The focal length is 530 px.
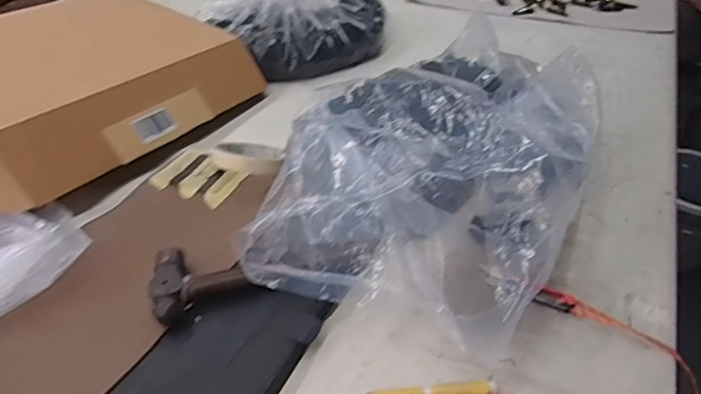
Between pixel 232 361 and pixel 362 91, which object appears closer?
pixel 232 361

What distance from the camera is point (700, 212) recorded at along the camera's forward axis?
128.9 cm

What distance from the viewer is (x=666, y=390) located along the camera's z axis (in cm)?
42.0

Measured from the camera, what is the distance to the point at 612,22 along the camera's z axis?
102.7 centimetres

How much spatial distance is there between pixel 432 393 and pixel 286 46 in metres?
0.61

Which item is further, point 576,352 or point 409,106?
point 409,106

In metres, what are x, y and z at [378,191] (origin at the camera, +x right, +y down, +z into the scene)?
(0.030, -0.005, 0.531)

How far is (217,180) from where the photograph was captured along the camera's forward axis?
636 millimetres

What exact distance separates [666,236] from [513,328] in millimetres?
233

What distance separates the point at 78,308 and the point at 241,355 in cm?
14.4

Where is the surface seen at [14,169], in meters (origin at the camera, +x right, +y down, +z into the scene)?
(-0.334, -0.029, 0.603)

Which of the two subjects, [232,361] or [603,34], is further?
[603,34]

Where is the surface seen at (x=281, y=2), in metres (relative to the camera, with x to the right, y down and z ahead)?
(-0.109, -0.319, 0.892)

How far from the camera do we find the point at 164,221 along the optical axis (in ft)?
1.93

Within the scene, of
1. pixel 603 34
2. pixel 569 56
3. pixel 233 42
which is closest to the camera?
pixel 569 56

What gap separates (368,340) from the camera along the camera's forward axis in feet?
1.58

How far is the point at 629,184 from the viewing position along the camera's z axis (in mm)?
625

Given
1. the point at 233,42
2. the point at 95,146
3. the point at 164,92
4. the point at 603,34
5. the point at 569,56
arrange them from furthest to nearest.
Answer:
the point at 603,34
the point at 233,42
the point at 164,92
the point at 95,146
the point at 569,56

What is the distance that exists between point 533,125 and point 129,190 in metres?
0.46

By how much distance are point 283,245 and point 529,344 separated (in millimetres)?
245

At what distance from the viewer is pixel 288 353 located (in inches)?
18.25

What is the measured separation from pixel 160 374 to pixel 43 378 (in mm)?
80

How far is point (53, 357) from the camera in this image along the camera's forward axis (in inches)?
18.26
